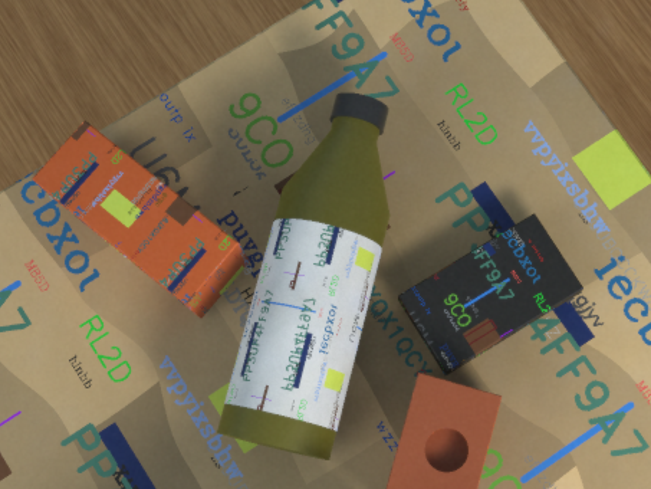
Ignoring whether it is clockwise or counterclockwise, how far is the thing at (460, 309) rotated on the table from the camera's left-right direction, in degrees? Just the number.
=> 31
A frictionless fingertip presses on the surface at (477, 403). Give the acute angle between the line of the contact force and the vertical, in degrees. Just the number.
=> 0
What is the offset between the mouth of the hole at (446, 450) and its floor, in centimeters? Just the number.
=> 0.9
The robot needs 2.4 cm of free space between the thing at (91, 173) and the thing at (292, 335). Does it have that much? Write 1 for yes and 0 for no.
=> 0
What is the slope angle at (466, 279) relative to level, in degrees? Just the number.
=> 0
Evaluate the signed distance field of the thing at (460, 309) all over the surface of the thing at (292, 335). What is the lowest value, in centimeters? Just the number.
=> 1.6
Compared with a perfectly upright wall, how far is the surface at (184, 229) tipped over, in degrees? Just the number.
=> 90
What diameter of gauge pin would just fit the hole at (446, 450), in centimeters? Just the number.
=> 2.2
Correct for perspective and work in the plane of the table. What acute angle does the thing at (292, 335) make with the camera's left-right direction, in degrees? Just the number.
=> 76
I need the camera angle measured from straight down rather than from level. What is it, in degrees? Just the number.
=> 13
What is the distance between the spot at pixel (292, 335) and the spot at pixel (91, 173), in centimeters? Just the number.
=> 13.8
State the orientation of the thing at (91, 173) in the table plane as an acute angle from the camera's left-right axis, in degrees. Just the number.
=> 39
